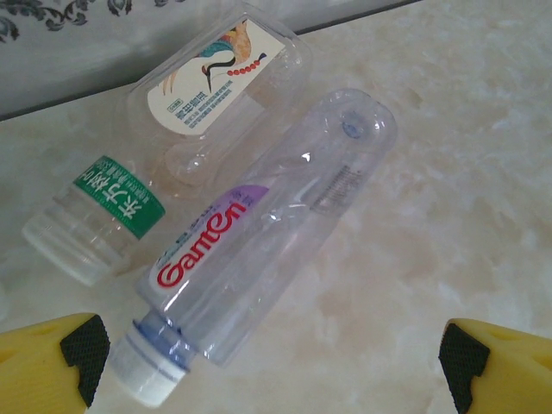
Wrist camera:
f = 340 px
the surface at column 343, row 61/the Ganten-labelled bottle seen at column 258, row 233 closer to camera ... the Ganten-labelled bottle seen at column 258, row 233
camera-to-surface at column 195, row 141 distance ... 15.4 centimetres
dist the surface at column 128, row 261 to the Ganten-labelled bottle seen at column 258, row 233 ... 7.8 centimetres
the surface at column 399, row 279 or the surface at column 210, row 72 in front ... the surface at column 210, row 72
